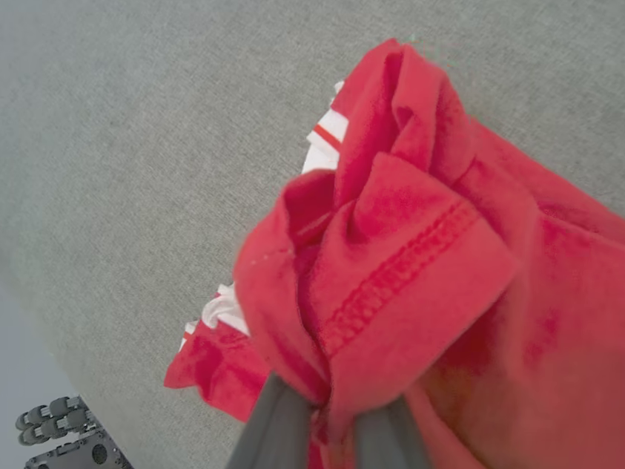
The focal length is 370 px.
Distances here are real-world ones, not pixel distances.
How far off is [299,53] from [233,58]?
0.140ft

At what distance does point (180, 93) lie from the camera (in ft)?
0.745

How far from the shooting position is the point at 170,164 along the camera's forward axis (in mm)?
220

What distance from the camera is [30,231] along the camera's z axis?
0.265 m

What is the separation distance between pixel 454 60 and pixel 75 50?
27.1 cm

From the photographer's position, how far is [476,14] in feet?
0.577

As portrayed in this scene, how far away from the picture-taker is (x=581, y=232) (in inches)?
5.16

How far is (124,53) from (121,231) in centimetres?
12.6

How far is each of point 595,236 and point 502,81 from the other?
0.081m

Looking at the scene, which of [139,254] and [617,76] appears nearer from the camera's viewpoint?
[617,76]

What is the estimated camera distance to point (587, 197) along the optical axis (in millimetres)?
137

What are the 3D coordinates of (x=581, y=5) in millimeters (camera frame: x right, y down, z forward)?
(126, -108, 163)

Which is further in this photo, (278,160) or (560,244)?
(278,160)

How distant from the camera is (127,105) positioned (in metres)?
0.242

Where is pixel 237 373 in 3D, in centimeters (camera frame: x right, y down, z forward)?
(-3.4, 6.4, 16.9)

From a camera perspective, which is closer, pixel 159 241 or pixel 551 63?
pixel 551 63

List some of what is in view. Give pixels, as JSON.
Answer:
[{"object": "garment", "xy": [448, 269]}]

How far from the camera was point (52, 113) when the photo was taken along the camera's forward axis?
0.273 meters
